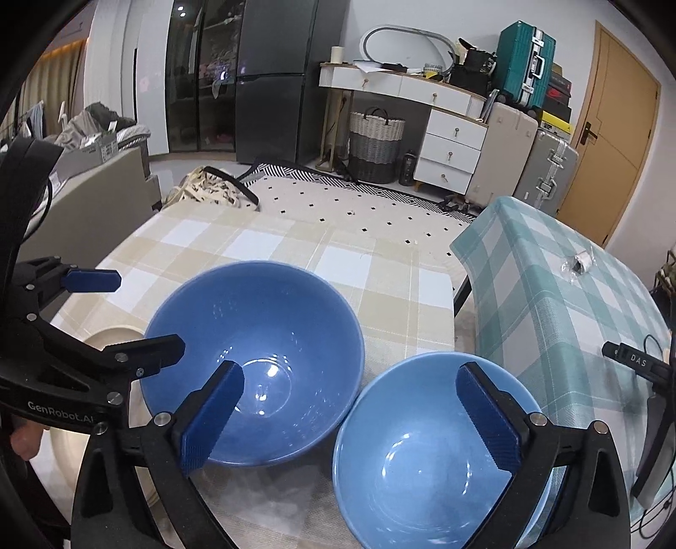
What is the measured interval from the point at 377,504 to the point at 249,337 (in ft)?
0.60

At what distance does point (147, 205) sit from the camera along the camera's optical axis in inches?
19.96

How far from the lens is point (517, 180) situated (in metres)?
1.23

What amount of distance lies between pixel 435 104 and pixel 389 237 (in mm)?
848

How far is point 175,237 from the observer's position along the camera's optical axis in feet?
1.23

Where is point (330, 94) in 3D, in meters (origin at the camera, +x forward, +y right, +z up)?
(1.404, -0.133, 1.361)

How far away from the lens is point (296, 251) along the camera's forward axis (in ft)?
1.25

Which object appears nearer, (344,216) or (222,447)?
(222,447)

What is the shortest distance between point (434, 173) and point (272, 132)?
1055 millimetres

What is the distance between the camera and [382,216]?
1.23 m

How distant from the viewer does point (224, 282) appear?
0.698 feet

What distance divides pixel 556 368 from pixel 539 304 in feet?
0.31

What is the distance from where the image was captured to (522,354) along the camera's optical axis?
0.27m

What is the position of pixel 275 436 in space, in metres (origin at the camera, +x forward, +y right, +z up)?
(0.163, -0.055, -0.107)

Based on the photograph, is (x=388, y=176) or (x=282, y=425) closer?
(x=282, y=425)

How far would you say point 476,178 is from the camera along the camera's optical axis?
1325 mm

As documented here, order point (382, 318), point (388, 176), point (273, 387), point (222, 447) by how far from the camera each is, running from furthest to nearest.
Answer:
point (388, 176) → point (382, 318) → point (273, 387) → point (222, 447)

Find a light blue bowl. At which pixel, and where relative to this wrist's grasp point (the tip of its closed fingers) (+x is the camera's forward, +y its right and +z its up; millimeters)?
(423, 460), offset (45, 59, -104)
